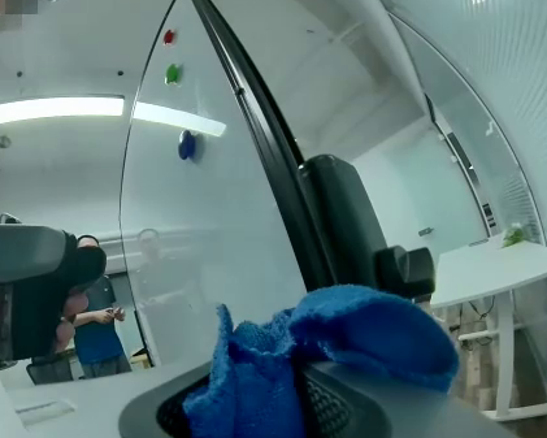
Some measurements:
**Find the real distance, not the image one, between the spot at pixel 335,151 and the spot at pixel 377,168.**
0.84 m.

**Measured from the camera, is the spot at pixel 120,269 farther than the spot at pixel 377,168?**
No.

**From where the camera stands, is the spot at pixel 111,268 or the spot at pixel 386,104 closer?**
The spot at pixel 111,268.

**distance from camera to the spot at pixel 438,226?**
2.18 m.

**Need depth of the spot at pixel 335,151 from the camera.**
3.42 m.

